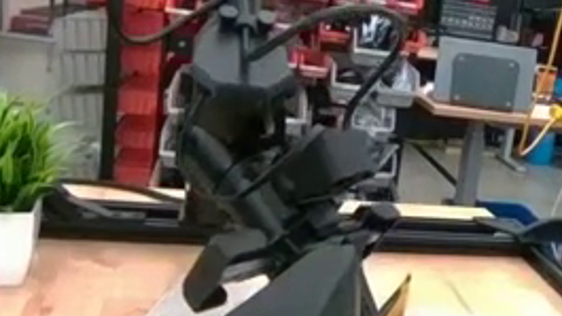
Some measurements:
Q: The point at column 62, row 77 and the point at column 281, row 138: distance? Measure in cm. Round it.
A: 278 centimeters.
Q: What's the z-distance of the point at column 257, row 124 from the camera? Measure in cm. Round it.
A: 47 centimeters.
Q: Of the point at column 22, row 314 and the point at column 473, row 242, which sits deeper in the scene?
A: The point at column 473, row 242.
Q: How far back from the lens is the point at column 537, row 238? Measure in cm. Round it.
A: 77 centimeters.
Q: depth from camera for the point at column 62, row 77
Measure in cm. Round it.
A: 310 centimeters.
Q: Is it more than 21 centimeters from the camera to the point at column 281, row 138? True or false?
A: True.
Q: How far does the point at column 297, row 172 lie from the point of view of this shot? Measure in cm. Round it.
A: 46 centimeters.
